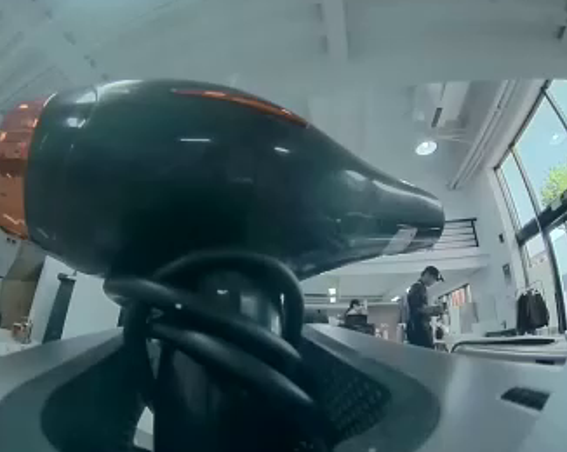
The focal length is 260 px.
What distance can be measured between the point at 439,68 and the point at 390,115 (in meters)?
4.795

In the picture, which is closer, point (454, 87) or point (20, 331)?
point (20, 331)

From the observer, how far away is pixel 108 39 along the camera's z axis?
4.420 feet

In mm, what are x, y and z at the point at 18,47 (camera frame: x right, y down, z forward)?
(-2119, -1456, 1169)

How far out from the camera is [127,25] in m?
1.280

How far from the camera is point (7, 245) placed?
282.8cm

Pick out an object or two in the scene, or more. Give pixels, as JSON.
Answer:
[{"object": "black cord", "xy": [206, 338]}]

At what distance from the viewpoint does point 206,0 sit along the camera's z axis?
1222 mm

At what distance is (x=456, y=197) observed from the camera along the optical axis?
23.422 feet

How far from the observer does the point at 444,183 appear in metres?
7.361

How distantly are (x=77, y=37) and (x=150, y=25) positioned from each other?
0.637 metres

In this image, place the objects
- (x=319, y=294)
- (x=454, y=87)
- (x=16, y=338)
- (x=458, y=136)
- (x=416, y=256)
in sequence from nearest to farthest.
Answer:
1. (x=16, y=338)
2. (x=454, y=87)
3. (x=458, y=136)
4. (x=416, y=256)
5. (x=319, y=294)

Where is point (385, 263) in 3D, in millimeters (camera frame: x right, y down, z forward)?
(2675, 994, 6917)

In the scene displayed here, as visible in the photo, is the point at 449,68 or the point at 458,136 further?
the point at 458,136

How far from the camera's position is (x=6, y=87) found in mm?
1479

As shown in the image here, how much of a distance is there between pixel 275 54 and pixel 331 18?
1.669 feet

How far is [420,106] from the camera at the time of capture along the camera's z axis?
5.474m

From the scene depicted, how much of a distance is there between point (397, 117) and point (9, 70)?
7.009m
